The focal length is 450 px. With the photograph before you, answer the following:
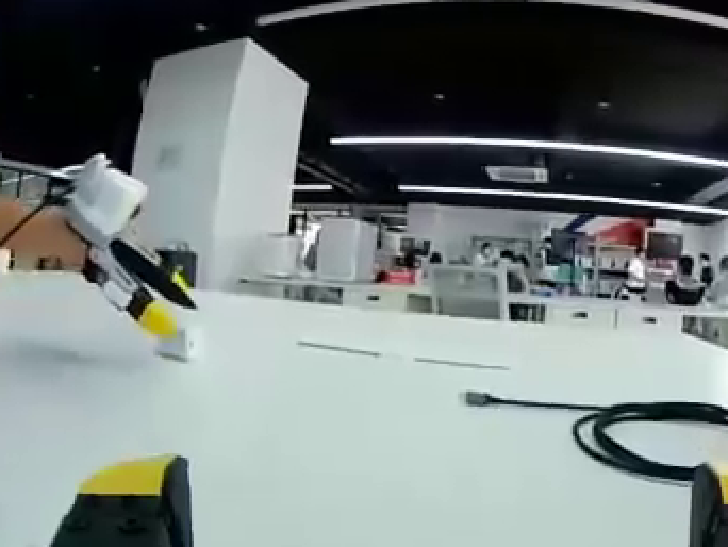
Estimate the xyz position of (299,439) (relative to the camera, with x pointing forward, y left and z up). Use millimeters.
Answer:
(286, 46, -110)

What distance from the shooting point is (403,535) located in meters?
0.174

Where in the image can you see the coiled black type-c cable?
(671,439)

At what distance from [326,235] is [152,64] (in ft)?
8.530

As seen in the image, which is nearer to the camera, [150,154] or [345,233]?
[345,233]

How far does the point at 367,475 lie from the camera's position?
0.777 ft

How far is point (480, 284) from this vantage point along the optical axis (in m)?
2.181

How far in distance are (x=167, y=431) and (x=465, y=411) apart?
0.237 meters

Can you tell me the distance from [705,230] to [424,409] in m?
6.500

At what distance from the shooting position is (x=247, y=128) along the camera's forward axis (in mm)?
3303

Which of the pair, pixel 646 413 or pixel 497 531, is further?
pixel 646 413

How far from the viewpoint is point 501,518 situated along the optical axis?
185 mm

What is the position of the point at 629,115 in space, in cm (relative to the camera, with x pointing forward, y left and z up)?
(377.7, -263.2, 163.5)

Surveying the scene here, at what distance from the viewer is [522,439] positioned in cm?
28.9

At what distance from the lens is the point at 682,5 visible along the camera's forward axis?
1994 millimetres

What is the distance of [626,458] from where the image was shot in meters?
0.226

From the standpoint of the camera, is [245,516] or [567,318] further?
[567,318]

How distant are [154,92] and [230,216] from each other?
55.72 inches
